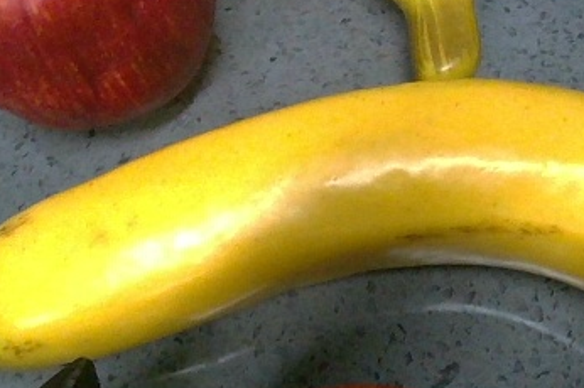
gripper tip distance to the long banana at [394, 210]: 1.6 in
